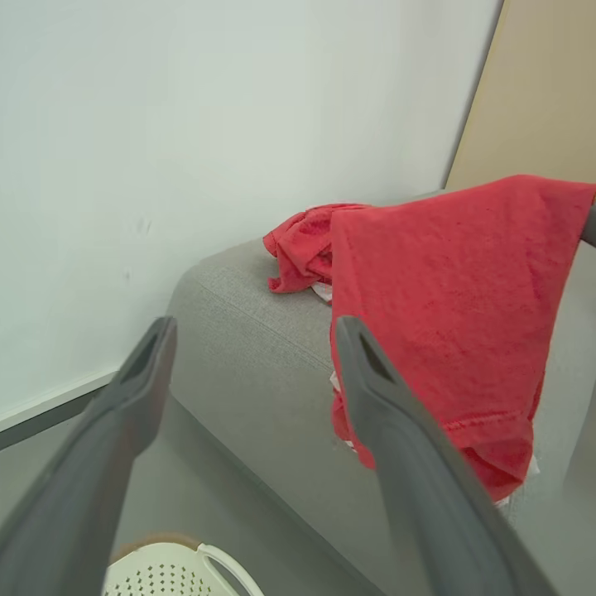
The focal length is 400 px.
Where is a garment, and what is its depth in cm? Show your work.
Pixel: (453, 261)
Endpoints: (334, 291), (548, 344)
Apparent size = sqrt((548 - 334)**2 + (344 - 291)**2) = 220 px
Physical size ~ 13.4 cm
Distance = focal length * physical size / apparent size = 400 * 13.4 / 220 = 24.4 cm
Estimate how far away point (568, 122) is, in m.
1.163
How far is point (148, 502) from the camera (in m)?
0.619
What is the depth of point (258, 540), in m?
0.595
